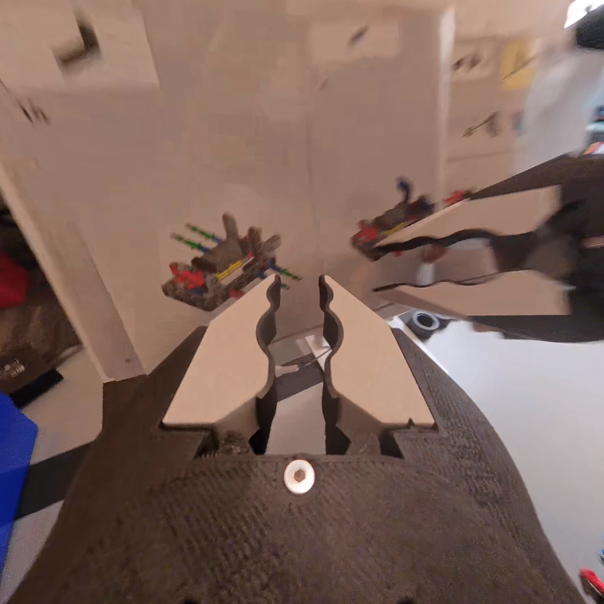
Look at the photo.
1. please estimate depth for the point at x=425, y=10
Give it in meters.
~0.156m
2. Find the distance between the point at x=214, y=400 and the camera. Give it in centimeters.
~6.9cm
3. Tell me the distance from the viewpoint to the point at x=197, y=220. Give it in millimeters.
~138mm
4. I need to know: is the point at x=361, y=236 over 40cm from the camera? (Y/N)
N
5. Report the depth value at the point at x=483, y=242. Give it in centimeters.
~18.1cm
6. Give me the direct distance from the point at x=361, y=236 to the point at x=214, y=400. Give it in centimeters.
~15.3cm
